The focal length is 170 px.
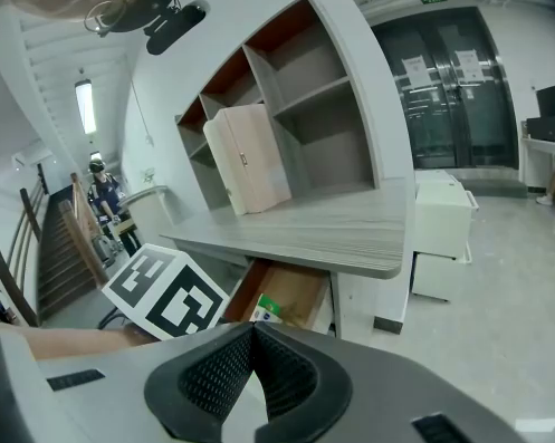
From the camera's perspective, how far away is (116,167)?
2.888m

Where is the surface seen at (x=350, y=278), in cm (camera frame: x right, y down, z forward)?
(12.6, 9.5, 27.1)

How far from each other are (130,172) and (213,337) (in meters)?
3.713

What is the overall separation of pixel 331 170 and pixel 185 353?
61.3cm

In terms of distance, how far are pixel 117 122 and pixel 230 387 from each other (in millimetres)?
3651

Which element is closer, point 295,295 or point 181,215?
point 295,295

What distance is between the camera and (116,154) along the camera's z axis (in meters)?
2.646

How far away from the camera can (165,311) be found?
9.5cm

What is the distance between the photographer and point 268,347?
0.257 ft

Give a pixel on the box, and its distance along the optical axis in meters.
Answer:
(268, 309), 0.269 meters

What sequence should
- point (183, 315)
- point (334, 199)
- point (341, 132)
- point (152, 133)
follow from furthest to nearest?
point (152, 133) > point (341, 132) > point (334, 199) > point (183, 315)

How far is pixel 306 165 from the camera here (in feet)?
2.020

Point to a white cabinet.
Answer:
[442,234]

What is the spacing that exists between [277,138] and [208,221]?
40.1 cm

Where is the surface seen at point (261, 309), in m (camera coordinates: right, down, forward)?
(-0.024, 0.145, 0.253)

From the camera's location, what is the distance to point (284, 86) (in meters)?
0.520

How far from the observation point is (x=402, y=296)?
1.912ft

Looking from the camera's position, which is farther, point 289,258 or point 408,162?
point 408,162

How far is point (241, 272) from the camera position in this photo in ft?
3.495
